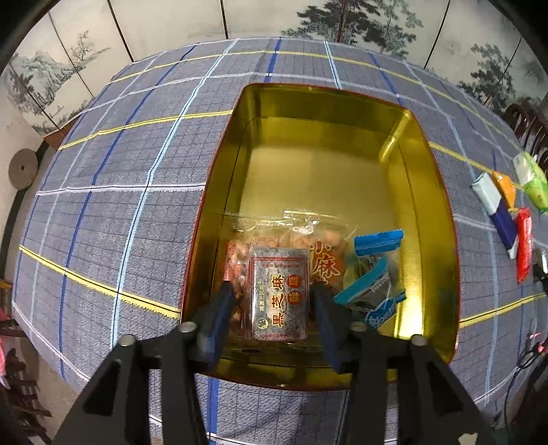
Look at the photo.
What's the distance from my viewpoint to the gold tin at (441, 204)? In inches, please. 5.0 in.
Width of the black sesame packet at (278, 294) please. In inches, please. 1.3 in.
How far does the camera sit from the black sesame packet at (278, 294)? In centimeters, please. 10.6 cm.
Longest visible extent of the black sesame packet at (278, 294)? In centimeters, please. 5.0 cm.
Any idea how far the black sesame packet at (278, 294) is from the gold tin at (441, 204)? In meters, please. 0.143 m.
